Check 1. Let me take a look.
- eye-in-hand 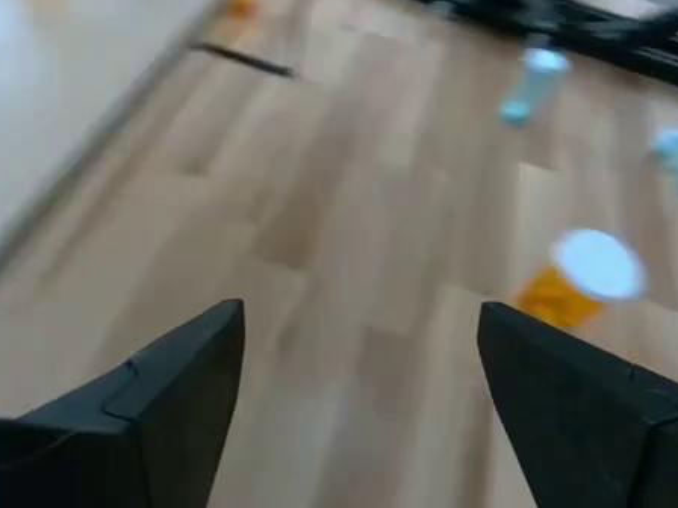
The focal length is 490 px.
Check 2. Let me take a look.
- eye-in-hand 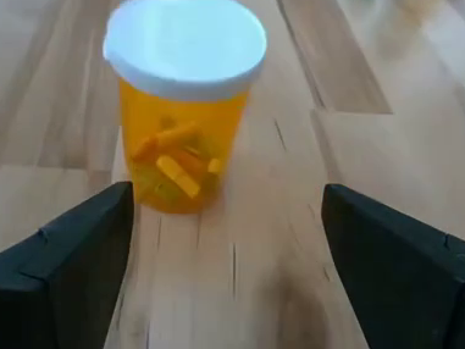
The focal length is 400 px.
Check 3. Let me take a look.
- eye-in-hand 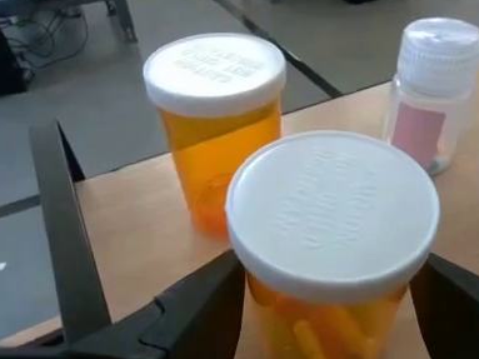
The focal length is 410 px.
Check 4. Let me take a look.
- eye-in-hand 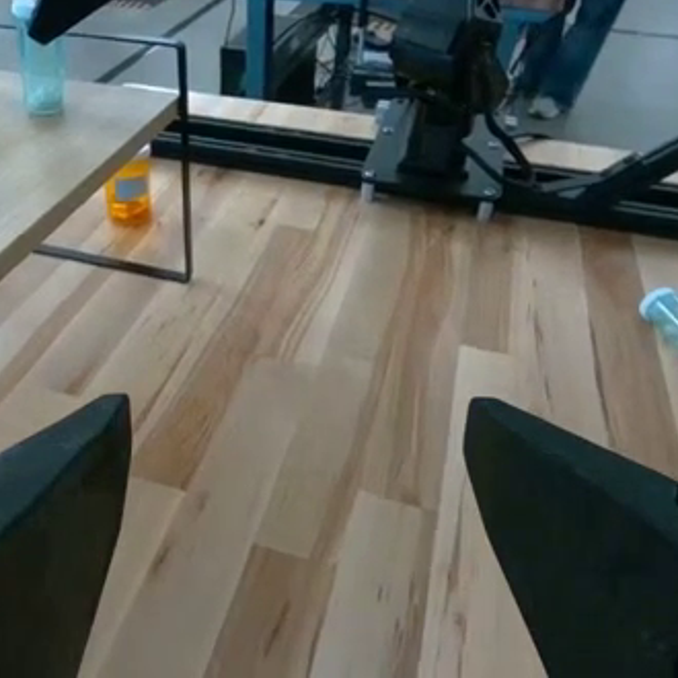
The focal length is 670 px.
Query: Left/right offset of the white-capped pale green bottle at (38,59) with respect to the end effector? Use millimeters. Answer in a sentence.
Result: Taken left-right from the claw, the white-capped pale green bottle at (38,59) is located 136 mm to the left.
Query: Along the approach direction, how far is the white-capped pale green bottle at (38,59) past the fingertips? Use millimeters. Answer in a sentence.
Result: Along the gripper's pointing direction, the white-capped pale green bottle at (38,59) lies ahead of the fingertips by 316 mm.
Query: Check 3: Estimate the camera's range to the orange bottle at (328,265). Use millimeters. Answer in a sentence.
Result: The orange bottle at (328,265) is at a depth of 78 mm.
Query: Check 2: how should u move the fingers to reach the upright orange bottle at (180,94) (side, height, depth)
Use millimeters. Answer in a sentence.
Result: Relative to the gripper's fingertips, the upright orange bottle at (180,94) is positioned 15 mm to the left, 31 mm up and 1 mm forward.
